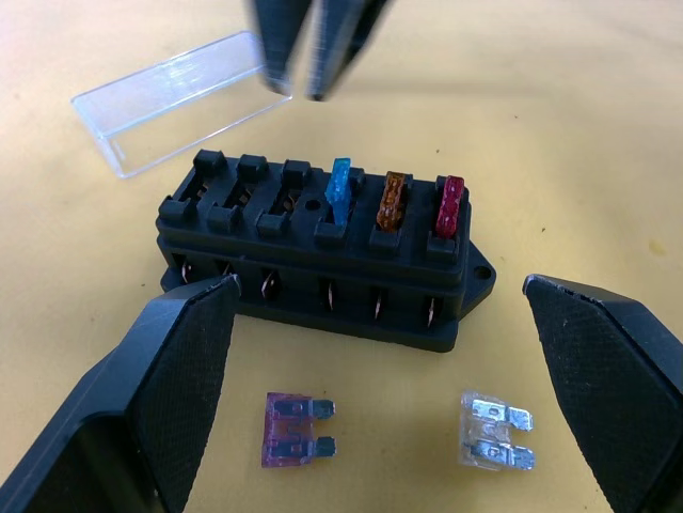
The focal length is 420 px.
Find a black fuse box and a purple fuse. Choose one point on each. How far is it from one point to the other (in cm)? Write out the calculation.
Black fuse box: at (319, 257), depth ≈ 12.5 cm
Purple fuse: at (294, 444), depth ≈ 11.3 cm
Gap in the image plane ≈ 5.1 cm
Depth gap = 12.5 − 11.3 = 1.2 cm
Total distance = √(gap in the image plane² + depth gap²) = √(5.1² + 1.2²) = 5.2 cm
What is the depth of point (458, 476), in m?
0.111
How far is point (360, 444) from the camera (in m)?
0.119
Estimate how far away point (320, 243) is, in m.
0.124
